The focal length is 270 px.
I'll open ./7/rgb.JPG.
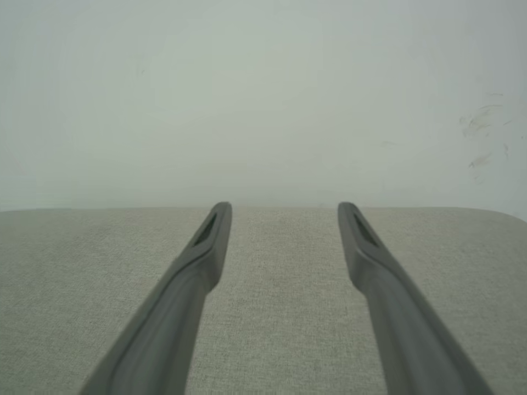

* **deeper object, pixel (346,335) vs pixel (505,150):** pixel (505,150)
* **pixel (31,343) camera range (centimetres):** 25.5
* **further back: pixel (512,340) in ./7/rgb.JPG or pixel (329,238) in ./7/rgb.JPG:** pixel (329,238) in ./7/rgb.JPG
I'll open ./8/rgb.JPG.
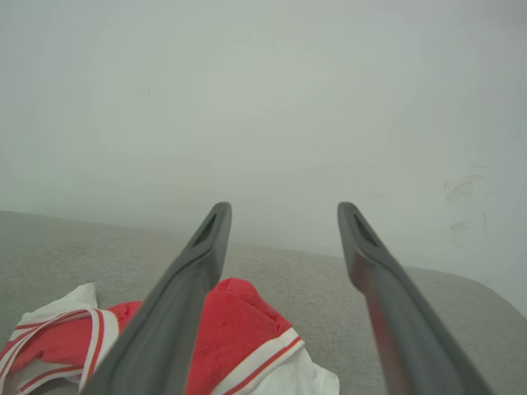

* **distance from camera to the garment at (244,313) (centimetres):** 22.2
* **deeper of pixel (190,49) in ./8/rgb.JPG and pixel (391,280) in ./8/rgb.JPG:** pixel (190,49) in ./8/rgb.JPG
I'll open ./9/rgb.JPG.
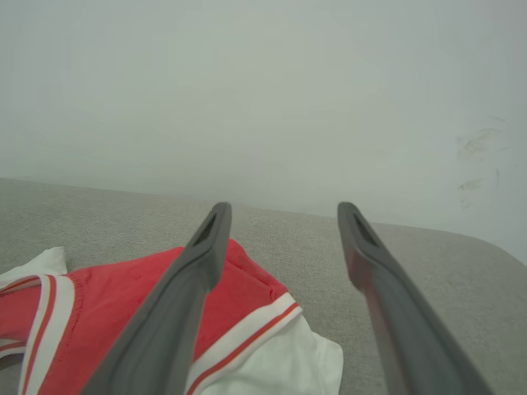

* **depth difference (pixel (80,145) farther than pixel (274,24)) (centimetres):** 16.3
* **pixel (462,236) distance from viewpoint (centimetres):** 43.0
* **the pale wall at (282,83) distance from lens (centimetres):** 52.2
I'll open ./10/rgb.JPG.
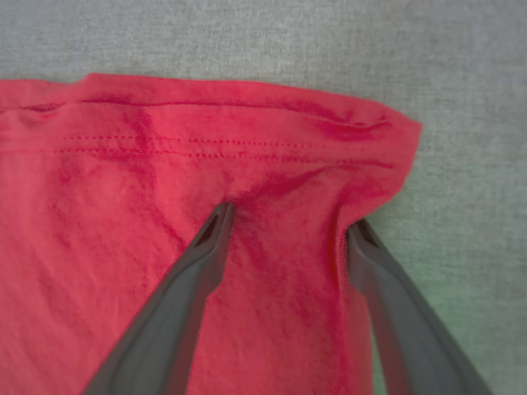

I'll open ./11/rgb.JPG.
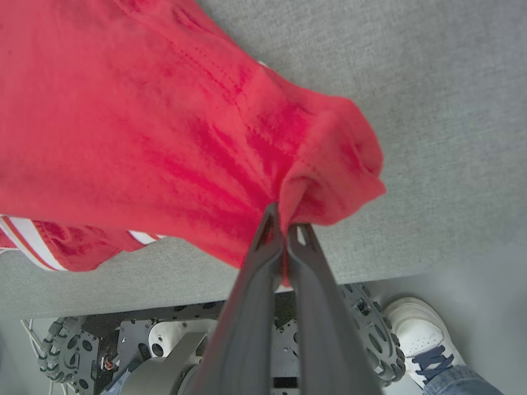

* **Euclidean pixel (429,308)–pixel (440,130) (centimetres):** 46.5
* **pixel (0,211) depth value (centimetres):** 17.8
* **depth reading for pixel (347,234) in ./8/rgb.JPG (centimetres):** 8.9
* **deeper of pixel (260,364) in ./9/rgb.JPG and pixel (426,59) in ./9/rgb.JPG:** pixel (426,59) in ./9/rgb.JPG
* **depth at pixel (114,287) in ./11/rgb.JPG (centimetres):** 20.7
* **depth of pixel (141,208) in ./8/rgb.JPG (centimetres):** 70.6
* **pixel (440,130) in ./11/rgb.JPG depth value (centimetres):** 12.8
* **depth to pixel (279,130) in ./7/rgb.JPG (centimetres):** 60.4
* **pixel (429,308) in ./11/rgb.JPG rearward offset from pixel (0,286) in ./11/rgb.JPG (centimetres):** 22.1
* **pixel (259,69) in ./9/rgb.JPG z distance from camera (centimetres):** 51.9
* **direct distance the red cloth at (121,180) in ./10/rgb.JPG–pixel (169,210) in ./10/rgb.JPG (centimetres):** 2.5
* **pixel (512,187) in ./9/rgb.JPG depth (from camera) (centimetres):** 53.2
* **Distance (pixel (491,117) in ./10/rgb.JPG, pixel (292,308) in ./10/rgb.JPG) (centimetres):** 10.0
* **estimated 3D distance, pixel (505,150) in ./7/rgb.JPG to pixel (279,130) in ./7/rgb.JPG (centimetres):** 50.3
